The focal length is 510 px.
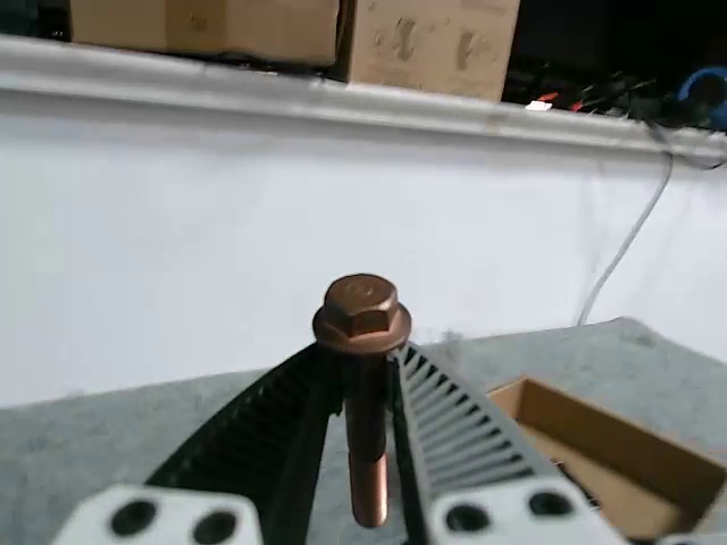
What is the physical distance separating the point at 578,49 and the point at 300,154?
700mm

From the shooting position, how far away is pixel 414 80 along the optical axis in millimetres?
594

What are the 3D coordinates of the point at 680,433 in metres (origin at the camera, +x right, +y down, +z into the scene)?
(0.278, 0.140, 0.450)

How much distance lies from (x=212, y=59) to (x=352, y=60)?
0.201 m

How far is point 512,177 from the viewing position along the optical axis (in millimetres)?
603

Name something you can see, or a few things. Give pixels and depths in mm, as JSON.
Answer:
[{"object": "copper bolt", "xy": [365, 397], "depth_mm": 121}, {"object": "white wall", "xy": [227, 261], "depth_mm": 448}]

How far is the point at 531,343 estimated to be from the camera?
0.627 meters

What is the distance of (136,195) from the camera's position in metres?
0.398

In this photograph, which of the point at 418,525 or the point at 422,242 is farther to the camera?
the point at 422,242

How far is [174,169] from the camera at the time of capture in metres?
0.405

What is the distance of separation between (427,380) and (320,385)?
0.077 ft

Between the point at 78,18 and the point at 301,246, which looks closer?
the point at 78,18

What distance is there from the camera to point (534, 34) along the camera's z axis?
0.856 m

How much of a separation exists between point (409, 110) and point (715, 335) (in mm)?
832

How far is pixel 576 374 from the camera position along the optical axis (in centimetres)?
55.4

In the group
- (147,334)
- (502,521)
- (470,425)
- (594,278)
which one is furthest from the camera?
(594,278)

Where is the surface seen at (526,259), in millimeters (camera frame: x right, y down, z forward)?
(206, -18, 647)

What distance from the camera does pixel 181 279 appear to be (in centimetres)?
43.3
